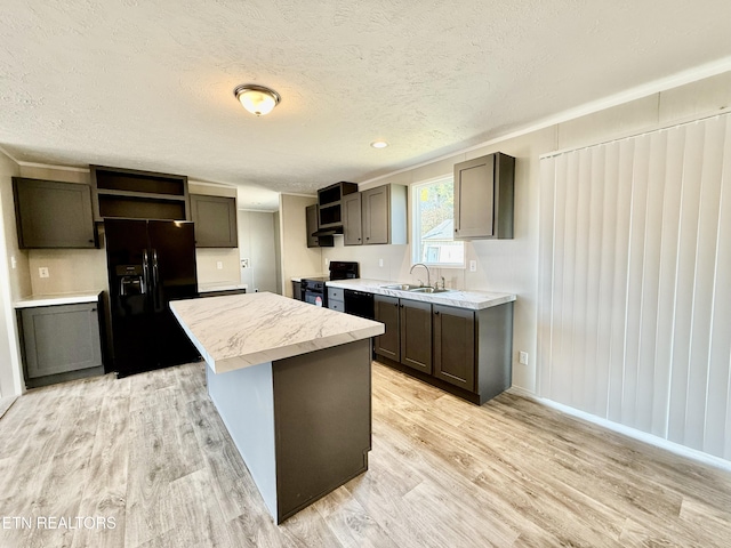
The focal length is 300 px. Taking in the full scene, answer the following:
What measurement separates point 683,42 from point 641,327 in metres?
1.66

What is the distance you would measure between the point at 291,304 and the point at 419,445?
53.6 inches

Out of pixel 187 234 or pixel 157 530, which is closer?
pixel 157 530

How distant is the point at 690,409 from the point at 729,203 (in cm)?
127

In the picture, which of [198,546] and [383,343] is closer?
[198,546]

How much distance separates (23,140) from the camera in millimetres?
2688

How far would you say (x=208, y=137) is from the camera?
2695 millimetres

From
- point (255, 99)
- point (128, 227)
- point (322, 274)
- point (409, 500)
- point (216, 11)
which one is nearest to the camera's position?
point (216, 11)

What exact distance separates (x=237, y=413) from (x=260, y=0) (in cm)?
221

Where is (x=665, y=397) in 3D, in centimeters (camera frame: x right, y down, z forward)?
(198, 82, 197)

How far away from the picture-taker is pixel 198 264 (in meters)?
4.34

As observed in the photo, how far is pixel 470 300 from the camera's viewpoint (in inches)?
97.6

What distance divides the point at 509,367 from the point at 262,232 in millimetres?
6419

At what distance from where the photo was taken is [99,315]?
10.9 ft

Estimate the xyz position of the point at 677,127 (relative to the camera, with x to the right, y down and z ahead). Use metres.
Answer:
(1.93, -0.91, 1.85)

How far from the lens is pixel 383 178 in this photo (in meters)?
4.26

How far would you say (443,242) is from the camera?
349 centimetres

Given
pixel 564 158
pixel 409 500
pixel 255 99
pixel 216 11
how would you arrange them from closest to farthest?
pixel 216 11, pixel 409 500, pixel 255 99, pixel 564 158

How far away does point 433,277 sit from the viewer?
3.55 meters

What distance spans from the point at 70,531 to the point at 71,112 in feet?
8.54

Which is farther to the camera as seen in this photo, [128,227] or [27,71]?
[128,227]

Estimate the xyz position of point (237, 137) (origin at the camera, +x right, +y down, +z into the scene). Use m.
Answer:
(-1.17, -1.24, 2.71)

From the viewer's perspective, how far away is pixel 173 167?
11.8ft
